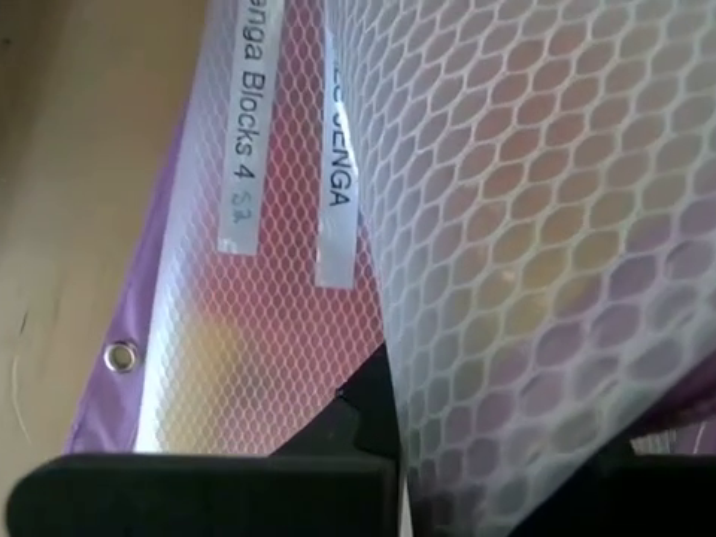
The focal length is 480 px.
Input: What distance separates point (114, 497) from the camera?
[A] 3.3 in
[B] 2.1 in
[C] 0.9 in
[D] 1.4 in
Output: [D] 1.4 in
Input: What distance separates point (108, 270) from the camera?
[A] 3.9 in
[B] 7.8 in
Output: [B] 7.8 in
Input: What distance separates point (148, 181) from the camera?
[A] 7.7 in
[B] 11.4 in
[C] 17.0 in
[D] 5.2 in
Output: [A] 7.7 in
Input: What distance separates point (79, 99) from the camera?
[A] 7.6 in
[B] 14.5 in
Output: [A] 7.6 in
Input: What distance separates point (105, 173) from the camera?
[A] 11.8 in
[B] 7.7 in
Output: [B] 7.7 in
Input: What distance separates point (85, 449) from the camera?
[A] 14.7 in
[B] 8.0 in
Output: [B] 8.0 in
